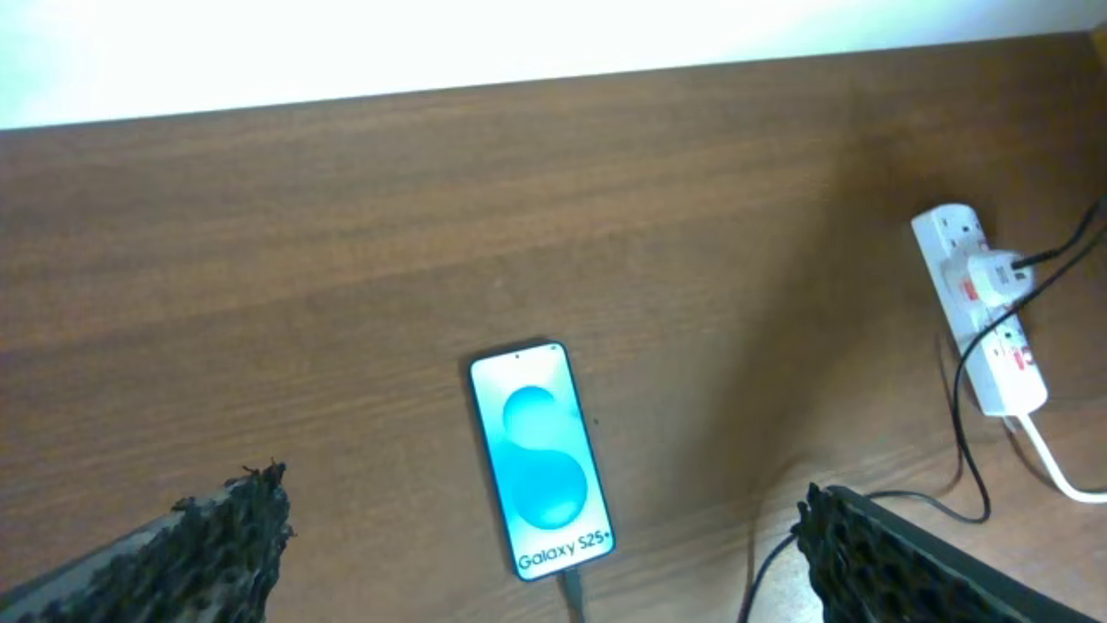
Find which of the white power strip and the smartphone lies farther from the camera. white power strip
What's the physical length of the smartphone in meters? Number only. 0.158
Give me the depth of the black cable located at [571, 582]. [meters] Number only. 0.398
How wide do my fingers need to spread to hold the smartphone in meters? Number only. 0.072
